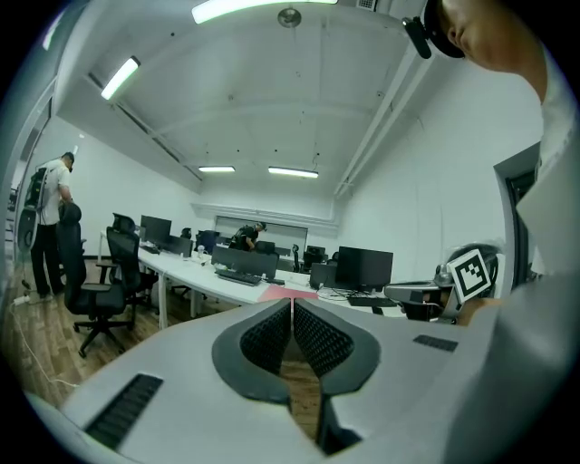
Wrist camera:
Of the spot at 180,210 and the spot at 320,107, the shallower in depth is the spot at 320,107.
Between the spot at 358,242 and the spot at 198,255, the nearer to the camera turns out to be the spot at 198,255.
Measured point to point, the spot at 358,242 and the spot at 320,107 are 265 centimetres apart.
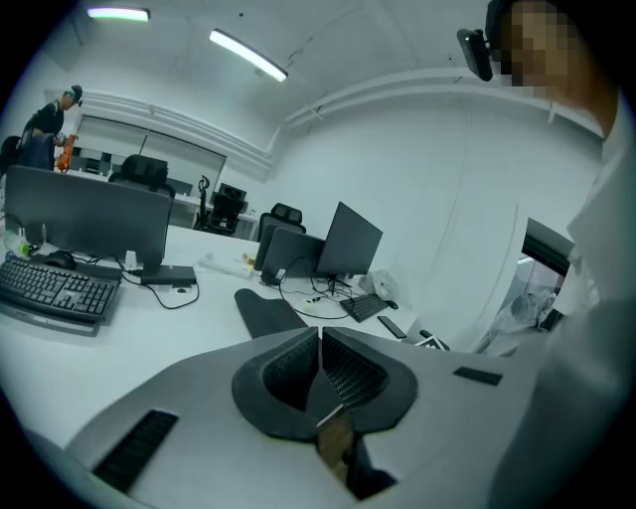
Of the spot at 452,288 and the spot at 284,277, the shallower in depth is the spot at 284,277.
Between the spot at 314,134 and the spot at 375,289, the nearer to the camera turns out to be the spot at 375,289.
Measured point to point, the spot at 452,288 and the spot at 369,281 are 65 centimetres apart.
